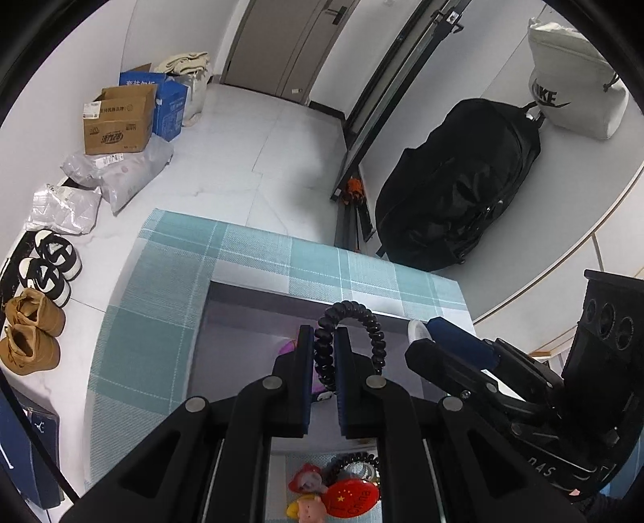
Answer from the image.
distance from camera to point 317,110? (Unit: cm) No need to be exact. around 194 cm
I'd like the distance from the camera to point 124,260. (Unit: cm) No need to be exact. around 56 cm
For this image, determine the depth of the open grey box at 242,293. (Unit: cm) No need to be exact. around 15 cm
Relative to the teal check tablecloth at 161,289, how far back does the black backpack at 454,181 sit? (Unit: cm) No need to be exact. around 21 cm
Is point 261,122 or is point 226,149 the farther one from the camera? point 261,122
